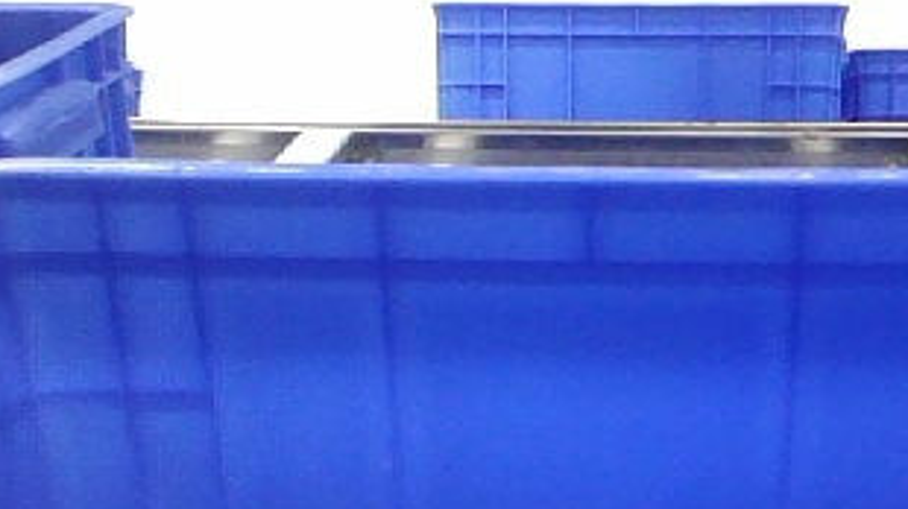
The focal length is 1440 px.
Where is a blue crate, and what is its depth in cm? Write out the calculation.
Location: (516, 62)
Opposite edges: (440, 61), (842, 61)
Apparent span = 842 - 440 = 402 px
Actual span ≈ 42.1 cm
Depth = focal length × actual span / apparent span = 1440 × 42.1 / 402 = 150.8 cm
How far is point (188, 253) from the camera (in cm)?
48.7
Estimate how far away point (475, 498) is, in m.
0.519
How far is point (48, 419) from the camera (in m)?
0.509
